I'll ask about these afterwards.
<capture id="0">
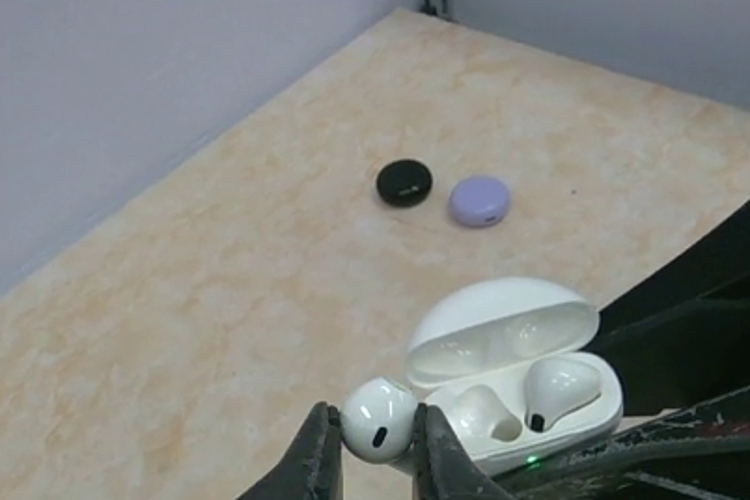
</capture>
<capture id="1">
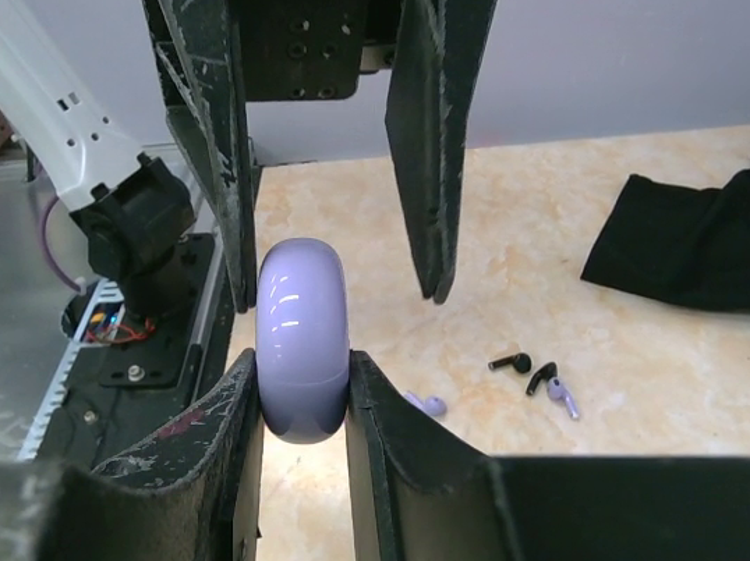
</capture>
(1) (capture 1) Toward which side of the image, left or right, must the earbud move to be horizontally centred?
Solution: Left
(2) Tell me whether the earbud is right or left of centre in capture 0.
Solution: Right
